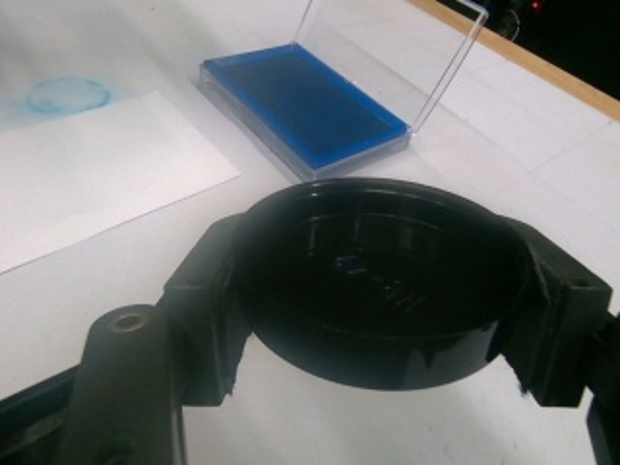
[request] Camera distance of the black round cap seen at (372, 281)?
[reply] About 11.1 cm.
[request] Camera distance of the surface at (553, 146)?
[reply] About 32.5 cm.
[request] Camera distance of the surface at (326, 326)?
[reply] About 7.1 cm.
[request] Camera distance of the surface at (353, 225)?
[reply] About 13.5 cm.
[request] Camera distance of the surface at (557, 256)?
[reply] About 8.1 cm.
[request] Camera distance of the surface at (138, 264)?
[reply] About 20.5 cm.
